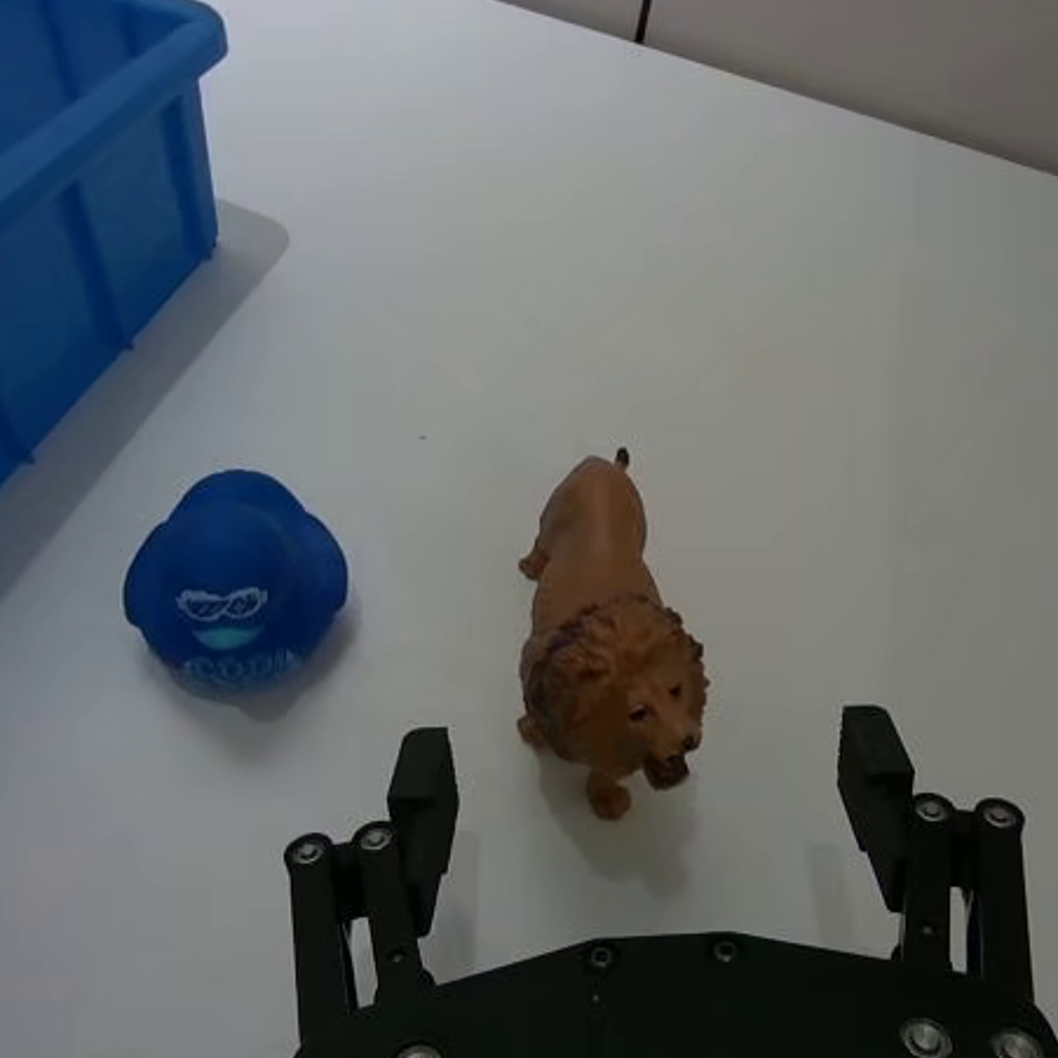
Can I get the width of the small round blue toy? Report lengths in mm. Just the number.
Answer:
42
Tell me how far it is between the small round blue toy at <235, 587> and the lion at <611, 662>. Report lengths in mm. Just the number.
Answer:
83
Nearer to camera: the small round blue toy, or the lion?
Answer:
lion
